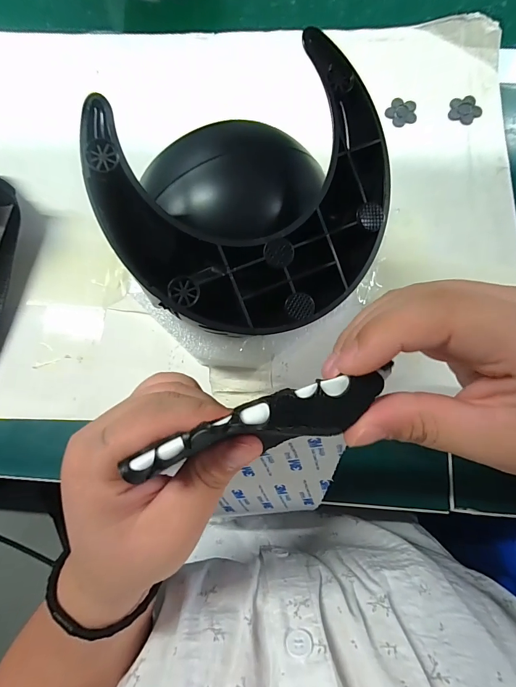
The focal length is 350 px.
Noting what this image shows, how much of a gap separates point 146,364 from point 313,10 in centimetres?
36.4

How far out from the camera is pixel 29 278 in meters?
0.267

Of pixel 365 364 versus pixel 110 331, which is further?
pixel 110 331

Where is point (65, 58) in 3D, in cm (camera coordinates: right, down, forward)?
(-17.3, -25.7, 31.4)

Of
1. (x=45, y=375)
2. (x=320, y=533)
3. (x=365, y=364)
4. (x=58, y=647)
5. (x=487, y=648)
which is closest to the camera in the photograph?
(x=365, y=364)

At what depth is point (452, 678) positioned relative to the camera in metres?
0.150

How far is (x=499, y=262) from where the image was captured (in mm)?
266

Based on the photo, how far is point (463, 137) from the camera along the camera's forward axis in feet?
0.953

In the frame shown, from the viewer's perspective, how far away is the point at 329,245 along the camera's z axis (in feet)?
0.459

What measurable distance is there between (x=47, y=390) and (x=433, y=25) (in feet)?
1.449

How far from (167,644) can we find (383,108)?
1.347 ft

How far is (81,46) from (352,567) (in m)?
0.474

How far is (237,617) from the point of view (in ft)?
0.629

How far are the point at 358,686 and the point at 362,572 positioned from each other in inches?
2.14

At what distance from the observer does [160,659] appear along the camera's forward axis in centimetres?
18.2

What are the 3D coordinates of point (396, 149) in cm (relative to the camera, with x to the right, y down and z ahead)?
(11.5, -16.1, 28.9)

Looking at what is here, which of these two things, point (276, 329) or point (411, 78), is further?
point (411, 78)

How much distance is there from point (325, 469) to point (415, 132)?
28.3cm

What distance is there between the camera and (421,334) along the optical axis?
0.108m

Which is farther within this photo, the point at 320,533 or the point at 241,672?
the point at 320,533

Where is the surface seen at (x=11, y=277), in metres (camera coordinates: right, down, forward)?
(-0.183, -0.049, 0.259)

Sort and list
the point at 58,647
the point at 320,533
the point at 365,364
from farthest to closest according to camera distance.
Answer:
the point at 320,533 > the point at 58,647 > the point at 365,364

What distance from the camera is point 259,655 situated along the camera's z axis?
0.178 meters
